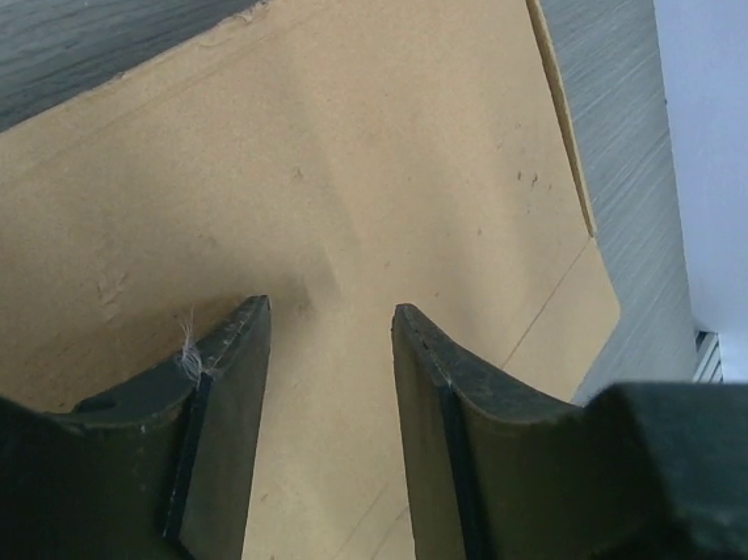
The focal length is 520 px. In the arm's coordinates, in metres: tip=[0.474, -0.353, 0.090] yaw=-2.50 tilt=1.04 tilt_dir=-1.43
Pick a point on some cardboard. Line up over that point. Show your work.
Cardboard: pixel (348, 154)
Going straight down, the gripper lands at: (290, 299)
Error right in the picture ≈ 0.022 m
Error up in the picture ≈ 0.049 m
Picture right, in the arm's axes = (cos(yaw), sin(yaw)) = (cos(-2.50), sin(-2.50)) = (-0.801, -0.598)
Picture up, in the arm's axes = (-sin(yaw), cos(yaw)) = (0.598, -0.801)
Move = error right × picture right + error up × picture up = 0.022 × (-0.801, -0.598) + 0.049 × (0.598, -0.801) = (0.012, -0.052) m
Goal = tip + move = (0.474, -0.353) + (0.012, -0.052) = (0.486, -0.405) m
Distance to move = √(0.012² + (-0.052)²) = 0.053 m
Lined up before moving (within 0.02 m)? 0.053 ≥ 0.02, so no
